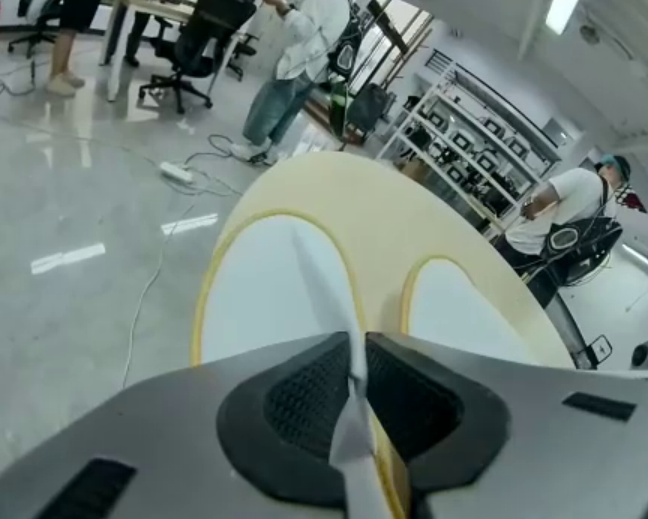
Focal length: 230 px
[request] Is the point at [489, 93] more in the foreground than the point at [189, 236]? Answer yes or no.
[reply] No.
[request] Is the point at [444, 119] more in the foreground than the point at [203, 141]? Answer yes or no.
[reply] No.
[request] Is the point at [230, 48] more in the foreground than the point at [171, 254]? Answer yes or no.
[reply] No.
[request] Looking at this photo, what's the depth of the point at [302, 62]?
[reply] About 108 cm.
